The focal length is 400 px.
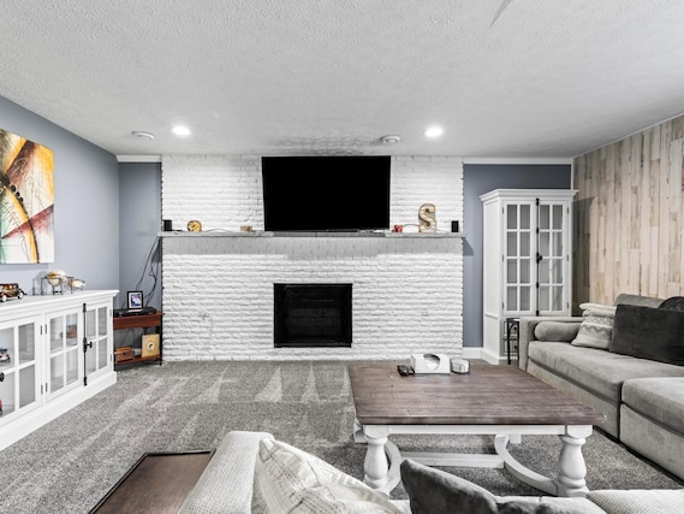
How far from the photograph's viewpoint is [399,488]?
79.9 inches

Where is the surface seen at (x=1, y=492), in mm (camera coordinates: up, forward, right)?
(-1197, 2015, -1729)

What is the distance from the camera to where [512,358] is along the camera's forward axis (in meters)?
4.54

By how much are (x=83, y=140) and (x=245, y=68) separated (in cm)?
251

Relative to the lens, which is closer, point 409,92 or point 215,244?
point 409,92

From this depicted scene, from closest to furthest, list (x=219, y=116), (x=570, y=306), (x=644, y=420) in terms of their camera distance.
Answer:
1. (x=644, y=420)
2. (x=219, y=116)
3. (x=570, y=306)

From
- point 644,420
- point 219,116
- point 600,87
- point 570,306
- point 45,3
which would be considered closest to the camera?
point 45,3

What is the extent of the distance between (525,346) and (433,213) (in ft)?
6.03

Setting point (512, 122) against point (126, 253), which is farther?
point (126, 253)

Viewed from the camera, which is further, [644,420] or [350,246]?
[350,246]

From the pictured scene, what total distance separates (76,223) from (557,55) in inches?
168

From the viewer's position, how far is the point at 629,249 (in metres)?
3.94

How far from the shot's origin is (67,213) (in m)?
3.78

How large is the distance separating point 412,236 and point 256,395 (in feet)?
8.16

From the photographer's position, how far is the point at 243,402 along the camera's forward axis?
10.8 ft

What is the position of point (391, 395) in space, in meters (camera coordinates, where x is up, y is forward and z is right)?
(-0.73, 2.11, 0.26)

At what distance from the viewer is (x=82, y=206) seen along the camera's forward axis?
399 centimetres

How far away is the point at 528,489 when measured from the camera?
2008 millimetres

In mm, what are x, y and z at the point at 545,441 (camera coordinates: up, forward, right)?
(-1181, 2563, 1304)

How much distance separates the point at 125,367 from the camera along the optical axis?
4317mm

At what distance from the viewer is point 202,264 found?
4.73 metres

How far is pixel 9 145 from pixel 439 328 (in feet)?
14.6

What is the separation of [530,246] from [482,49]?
281cm
